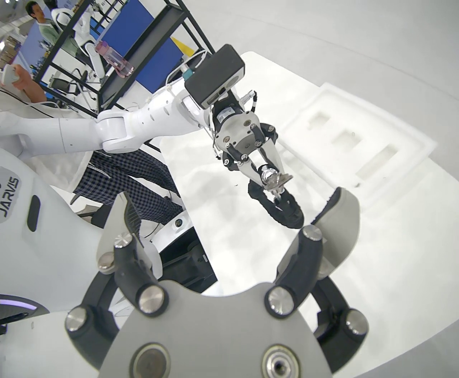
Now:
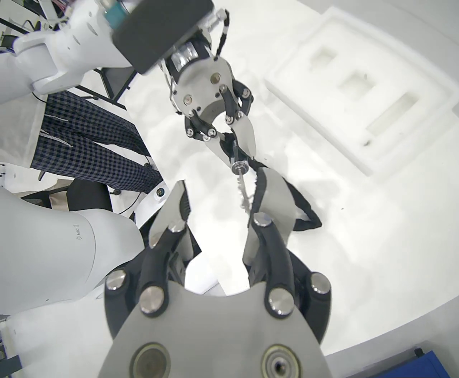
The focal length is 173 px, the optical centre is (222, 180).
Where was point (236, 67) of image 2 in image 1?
hidden
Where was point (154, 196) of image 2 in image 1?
[172, 226]
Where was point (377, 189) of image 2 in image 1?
[370, 224]
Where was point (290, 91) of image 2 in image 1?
[295, 144]
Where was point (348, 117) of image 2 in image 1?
[340, 165]
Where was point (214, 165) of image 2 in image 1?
[231, 199]
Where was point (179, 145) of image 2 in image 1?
[202, 182]
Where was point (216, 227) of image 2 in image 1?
[230, 255]
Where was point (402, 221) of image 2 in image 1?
[395, 252]
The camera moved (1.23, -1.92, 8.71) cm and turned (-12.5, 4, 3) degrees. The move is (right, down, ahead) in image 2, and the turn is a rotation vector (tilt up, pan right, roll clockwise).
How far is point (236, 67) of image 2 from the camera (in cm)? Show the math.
In image 1: hidden, so can't triangulate
Estimated depth ≈ 46.5 cm
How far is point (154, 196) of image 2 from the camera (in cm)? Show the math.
In image 1: (172, 226)
Lens distortion: small
Corrected for the turn = (172, 226) rotated by (12.5, -4, -3) degrees = (162, 191)
Parallax in x = 162 - 154 = 8 px, too small to triangulate
Estimated depth ≈ 86.9 cm
